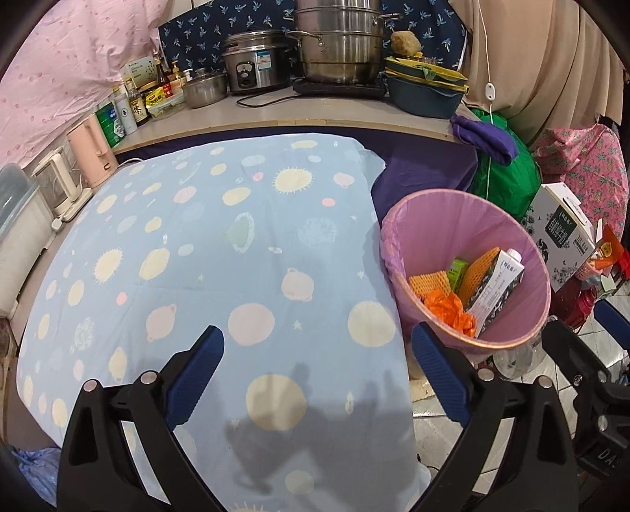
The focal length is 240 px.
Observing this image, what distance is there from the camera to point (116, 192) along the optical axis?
1.375ft

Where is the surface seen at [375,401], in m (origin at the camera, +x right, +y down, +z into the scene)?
(0.053, 0.128, 0.181)

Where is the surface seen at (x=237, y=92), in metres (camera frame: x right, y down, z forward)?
(-0.290, -0.606, 0.717)

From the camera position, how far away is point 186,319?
0.229 metres

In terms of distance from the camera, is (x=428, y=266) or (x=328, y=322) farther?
(x=428, y=266)

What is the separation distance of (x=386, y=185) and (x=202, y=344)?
0.695 metres

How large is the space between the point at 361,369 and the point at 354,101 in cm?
67.8

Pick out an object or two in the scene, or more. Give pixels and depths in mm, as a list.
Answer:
- milk carton (495, 287): 260 mm
- pink liner (464, 221): 329 mm
- blue spotted tablecloth (197, 256): 284 mm
- counter (315, 114): 509 mm
- crumpled orange bag (453, 310): 249 mm

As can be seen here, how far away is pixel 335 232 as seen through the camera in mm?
306

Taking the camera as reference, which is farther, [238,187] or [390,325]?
[238,187]

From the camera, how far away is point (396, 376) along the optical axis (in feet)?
0.641

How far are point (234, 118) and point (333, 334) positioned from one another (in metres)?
0.600

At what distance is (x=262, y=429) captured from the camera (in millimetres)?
163

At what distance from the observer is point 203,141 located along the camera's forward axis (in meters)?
0.555

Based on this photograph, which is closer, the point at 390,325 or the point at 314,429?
the point at 314,429

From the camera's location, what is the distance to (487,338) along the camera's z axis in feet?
0.829

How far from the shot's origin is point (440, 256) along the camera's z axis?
1.207 feet

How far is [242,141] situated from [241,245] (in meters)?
0.318
